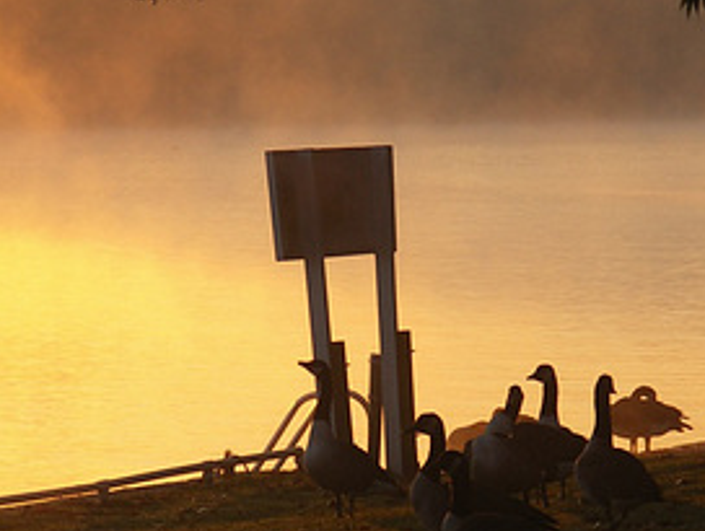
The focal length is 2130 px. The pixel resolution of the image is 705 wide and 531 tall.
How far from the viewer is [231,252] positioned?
3112 inches

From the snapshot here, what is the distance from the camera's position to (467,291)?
211 feet

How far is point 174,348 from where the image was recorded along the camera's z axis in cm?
5040

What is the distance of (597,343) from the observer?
162ft

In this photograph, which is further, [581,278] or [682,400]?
[581,278]

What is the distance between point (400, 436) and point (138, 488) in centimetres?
370

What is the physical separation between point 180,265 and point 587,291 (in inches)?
656

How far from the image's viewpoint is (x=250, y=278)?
69.1m

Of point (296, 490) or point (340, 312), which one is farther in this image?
point (340, 312)

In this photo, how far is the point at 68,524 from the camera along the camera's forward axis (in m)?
20.5

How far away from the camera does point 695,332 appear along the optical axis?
51.6 m

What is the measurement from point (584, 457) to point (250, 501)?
15.7ft

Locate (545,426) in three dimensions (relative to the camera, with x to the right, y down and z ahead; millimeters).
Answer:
(1795, 1494, 19748)

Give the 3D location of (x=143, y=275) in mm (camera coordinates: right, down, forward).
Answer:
(-6888, 346, 70266)

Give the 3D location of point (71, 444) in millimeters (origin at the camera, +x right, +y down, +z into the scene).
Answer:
(-4799, 3053, 36244)

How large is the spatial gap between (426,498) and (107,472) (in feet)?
57.6

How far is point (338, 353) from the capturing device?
73.6 ft

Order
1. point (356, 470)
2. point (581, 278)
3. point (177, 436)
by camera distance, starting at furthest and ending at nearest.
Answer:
point (581, 278) → point (177, 436) → point (356, 470)

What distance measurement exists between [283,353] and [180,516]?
93.3 feet

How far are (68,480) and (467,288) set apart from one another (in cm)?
3350

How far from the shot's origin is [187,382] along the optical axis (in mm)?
44263

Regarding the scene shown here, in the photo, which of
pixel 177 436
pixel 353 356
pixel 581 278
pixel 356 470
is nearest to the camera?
pixel 356 470

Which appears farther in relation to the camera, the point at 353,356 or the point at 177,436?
the point at 353,356
